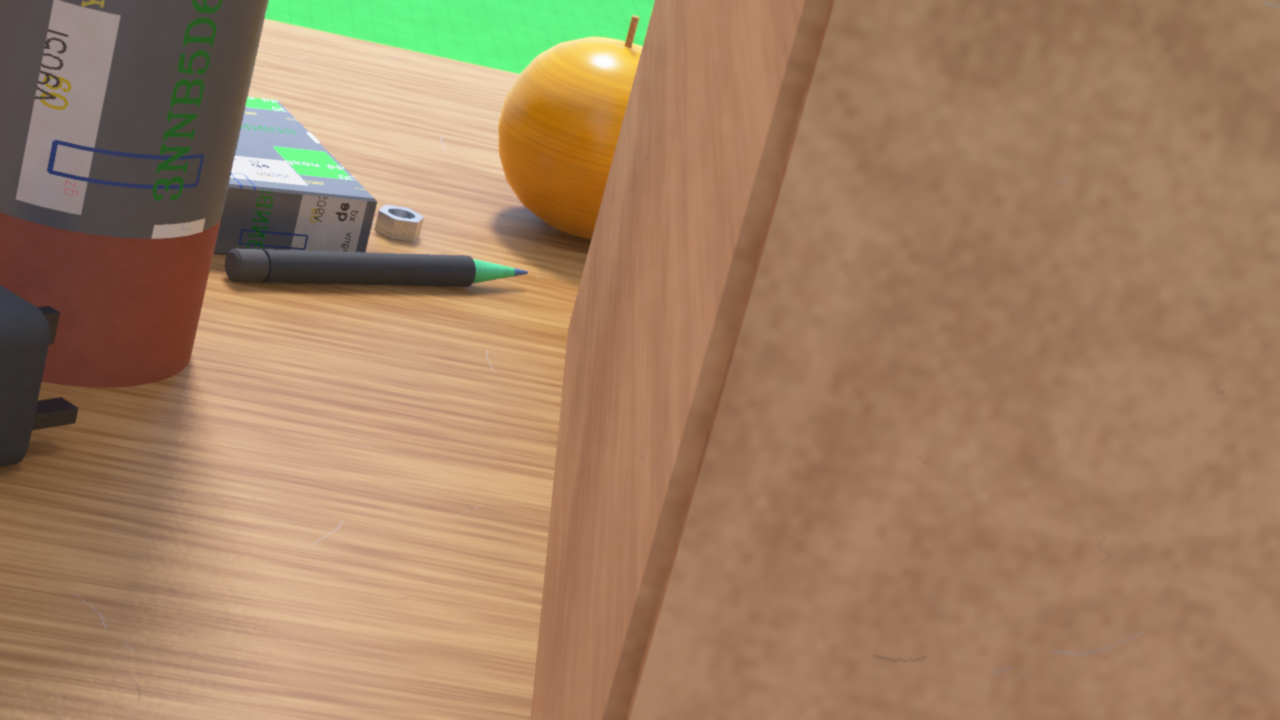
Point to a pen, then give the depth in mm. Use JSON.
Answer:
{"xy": [361, 268], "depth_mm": 806}

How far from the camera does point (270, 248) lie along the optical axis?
2.662 feet

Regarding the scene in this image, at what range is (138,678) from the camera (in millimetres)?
557

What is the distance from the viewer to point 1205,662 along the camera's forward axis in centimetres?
42.1

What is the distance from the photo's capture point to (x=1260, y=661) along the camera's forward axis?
42.1 cm

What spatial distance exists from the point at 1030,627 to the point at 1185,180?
0.072 meters

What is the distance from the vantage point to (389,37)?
160.49 inches

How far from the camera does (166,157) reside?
67.4 cm

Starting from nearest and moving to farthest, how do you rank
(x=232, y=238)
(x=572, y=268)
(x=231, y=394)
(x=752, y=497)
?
(x=752, y=497) < (x=231, y=394) < (x=232, y=238) < (x=572, y=268)

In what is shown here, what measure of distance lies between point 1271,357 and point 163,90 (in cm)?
33.9

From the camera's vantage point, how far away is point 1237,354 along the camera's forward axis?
1.327ft

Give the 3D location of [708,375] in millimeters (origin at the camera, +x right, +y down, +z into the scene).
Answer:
(10, 2, 411)

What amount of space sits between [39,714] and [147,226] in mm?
177

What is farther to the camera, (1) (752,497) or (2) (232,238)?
(2) (232,238)

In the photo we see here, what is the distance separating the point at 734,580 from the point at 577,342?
0.342 meters

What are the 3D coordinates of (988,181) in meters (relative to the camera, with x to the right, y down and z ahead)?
(0.050, -0.025, 0.396)

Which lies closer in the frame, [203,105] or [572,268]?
[203,105]

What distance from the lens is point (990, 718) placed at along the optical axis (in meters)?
0.424
